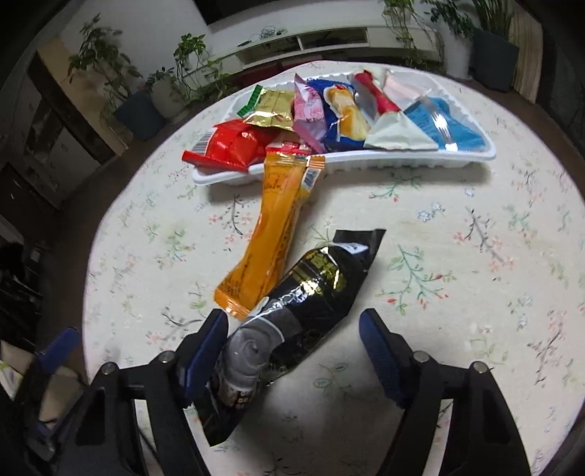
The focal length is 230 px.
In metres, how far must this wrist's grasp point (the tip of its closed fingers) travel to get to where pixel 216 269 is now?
0.073

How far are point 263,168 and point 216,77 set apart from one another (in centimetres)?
182.2

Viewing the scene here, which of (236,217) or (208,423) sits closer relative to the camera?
(208,423)

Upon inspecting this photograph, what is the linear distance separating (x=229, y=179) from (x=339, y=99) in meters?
0.123

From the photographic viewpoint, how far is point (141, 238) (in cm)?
21.4

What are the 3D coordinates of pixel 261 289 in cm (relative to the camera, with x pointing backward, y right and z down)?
(-12.9, -1.9, 2.1)

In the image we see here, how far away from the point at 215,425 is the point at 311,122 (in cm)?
21.1

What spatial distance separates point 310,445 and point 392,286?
0.106m

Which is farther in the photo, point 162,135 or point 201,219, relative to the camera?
point 162,135

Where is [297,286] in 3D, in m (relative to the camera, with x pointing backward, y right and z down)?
(-0.109, 0.002, 0.016)

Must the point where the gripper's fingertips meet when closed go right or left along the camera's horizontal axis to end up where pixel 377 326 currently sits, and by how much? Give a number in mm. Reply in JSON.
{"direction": "right", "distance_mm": 36}

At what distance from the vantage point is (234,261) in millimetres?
162

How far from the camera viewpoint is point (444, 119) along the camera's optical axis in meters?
0.125

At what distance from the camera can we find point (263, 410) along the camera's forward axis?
0.357 feet

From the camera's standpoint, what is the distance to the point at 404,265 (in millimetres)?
126

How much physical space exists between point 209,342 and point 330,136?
164 millimetres

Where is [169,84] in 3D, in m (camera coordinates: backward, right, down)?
(-1.290, -1.070, -1.455)

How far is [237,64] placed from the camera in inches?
48.33

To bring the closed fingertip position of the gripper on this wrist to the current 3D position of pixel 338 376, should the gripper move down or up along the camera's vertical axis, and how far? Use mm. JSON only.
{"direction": "down", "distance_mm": 31}

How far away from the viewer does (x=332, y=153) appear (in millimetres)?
146

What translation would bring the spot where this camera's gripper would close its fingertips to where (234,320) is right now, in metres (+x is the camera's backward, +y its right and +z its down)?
(-0.011, -0.040, 0.008)

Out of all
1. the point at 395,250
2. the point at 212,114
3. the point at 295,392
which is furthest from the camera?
the point at 212,114

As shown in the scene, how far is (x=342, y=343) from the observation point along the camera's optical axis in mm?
117

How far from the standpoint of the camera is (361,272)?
0.368 feet

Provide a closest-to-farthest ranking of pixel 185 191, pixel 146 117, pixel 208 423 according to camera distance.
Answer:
pixel 208 423 < pixel 185 191 < pixel 146 117

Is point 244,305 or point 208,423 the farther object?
point 244,305

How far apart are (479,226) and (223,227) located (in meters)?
0.202
